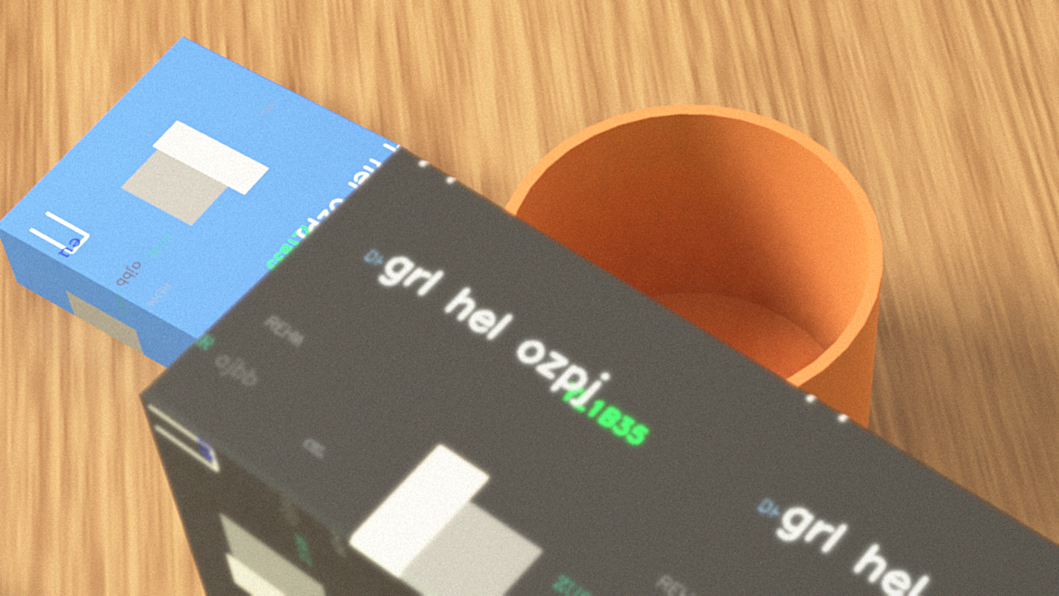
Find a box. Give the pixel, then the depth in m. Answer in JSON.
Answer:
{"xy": [184, 199], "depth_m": 0.669}

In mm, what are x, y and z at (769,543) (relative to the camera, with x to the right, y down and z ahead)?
(29, 29, 295)

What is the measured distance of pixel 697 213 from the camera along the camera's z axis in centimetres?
64.1

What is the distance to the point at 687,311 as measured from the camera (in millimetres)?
666

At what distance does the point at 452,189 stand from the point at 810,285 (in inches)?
12.72

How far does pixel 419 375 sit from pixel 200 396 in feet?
0.091

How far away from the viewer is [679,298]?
669 millimetres

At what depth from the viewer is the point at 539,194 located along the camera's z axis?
1.986 ft

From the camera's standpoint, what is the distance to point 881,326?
66.4cm

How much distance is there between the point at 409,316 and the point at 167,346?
1.146 ft

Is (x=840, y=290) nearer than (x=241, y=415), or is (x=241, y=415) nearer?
(x=241, y=415)

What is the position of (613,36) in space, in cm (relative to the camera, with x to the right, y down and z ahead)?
(2.5, -7.7, 73.2)

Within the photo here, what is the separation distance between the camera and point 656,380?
0.310 metres

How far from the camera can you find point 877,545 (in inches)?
11.58

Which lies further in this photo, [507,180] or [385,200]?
[507,180]

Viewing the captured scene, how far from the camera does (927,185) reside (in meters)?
0.692

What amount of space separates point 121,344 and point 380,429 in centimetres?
37.9

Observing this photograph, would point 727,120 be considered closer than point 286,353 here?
No
